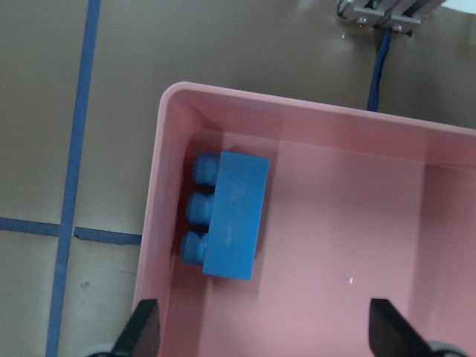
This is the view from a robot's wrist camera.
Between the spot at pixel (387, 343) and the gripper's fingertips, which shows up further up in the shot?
In the shot, the gripper's fingertips appear further up.
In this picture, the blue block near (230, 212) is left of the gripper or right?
The blue block near (230, 212)? left.
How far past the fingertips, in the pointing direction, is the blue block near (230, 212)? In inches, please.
Approx. 4.1in.
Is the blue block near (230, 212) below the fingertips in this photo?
No.
